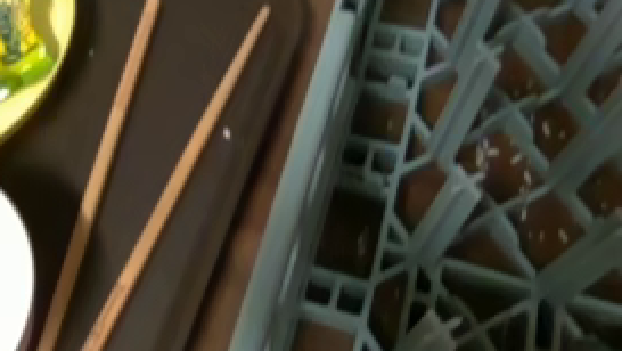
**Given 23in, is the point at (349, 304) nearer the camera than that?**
yes

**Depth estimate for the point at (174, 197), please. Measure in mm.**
approximately 340mm

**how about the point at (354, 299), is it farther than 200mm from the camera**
yes

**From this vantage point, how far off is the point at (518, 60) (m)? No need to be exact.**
approximately 0.38m

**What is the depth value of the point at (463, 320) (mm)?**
approximately 313mm

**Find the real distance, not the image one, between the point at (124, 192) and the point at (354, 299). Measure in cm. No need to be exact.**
approximately 12cm

